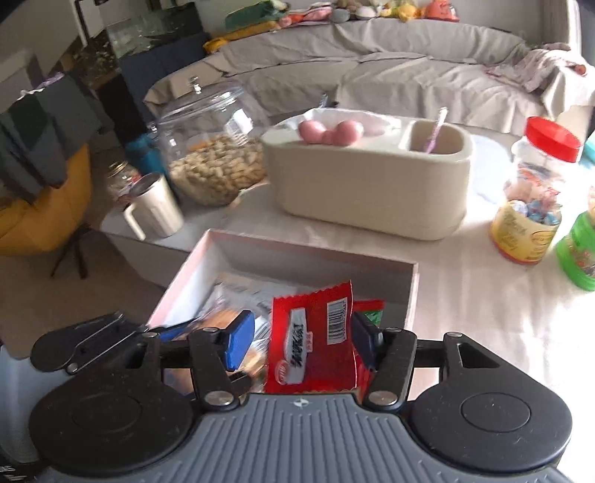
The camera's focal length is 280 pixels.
The depth of pixel 167,154 is 583 millimeters.
The estimated depth of pixel 523,310 from the camera is 208 millimeters.
From the lens, pixel 108,70 is about 1256 millimeters away.
Between pixel 256,50 and pixel 456,360, the lens is nearest to pixel 456,360.
Relative to the camera, pixel 340,91 is deeper than pixel 324,155 by 916 millimeters.
Straight-line distance, pixel 167,154 to pixel 108,70: 1606 millimeters.
